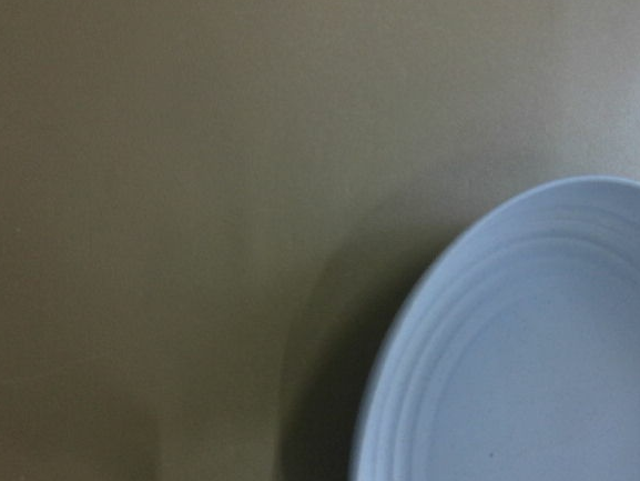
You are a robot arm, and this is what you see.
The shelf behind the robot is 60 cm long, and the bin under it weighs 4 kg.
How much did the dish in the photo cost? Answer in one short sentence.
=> I can't tell from the photo what the dish cost.
Judging from the image, how far is the pale-blue plate located at <546, 374> from point <464, 134> (m)?
=> 0.106 m
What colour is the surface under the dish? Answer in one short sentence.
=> The surface is a dull brownish grey.
What's the depth of point <464, 134> in this frame (m)?
=> 0.212 m
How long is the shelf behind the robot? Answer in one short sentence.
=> The shelf behind the robot is 60 cm long.
Depth-wise, which is further back, the pale-blue plate located at <546, 374> or point <38, 471>?
=> the pale-blue plate located at <546, 374>
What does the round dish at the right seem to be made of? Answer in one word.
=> Plastic
